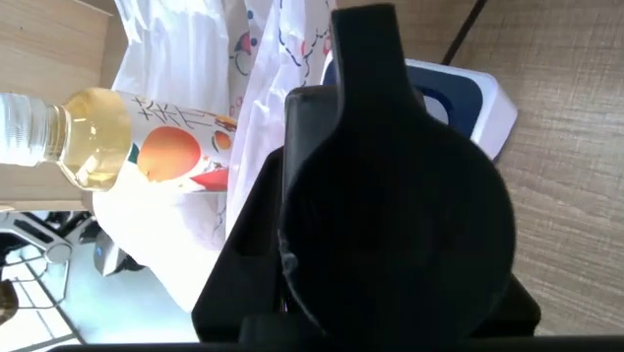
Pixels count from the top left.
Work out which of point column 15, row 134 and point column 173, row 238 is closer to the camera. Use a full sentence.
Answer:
Of point column 15, row 134 and point column 173, row 238, the camera is closer to point column 15, row 134.
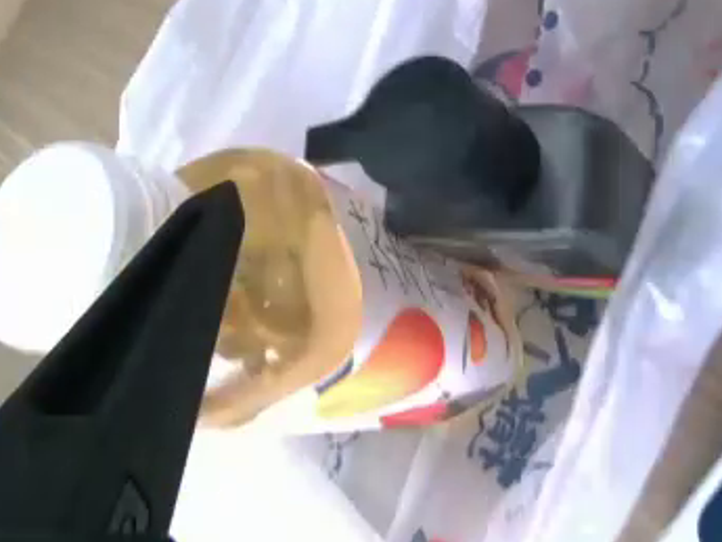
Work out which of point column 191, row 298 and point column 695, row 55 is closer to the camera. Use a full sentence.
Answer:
Of point column 191, row 298 and point column 695, row 55, the camera is closer to point column 191, row 298.
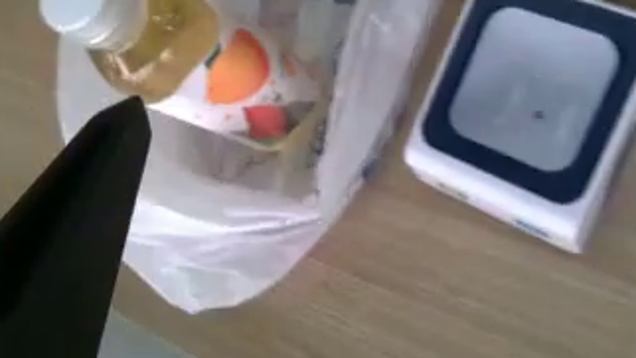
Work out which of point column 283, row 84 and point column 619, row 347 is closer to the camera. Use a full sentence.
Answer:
Of point column 283, row 84 and point column 619, row 347, the camera is closer to point column 619, row 347.
